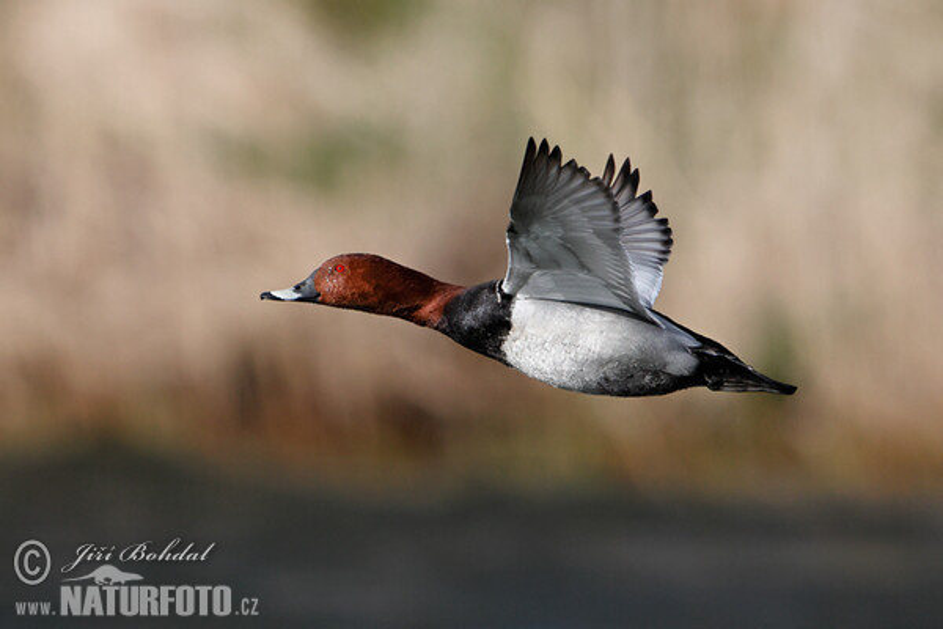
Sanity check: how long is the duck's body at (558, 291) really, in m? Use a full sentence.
Lengthwise, the duck's body at (558, 291) comes in at around 0.455 m.

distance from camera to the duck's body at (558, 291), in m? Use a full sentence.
The distance between the lens and the duck's body at (558, 291) is 1.507 m.

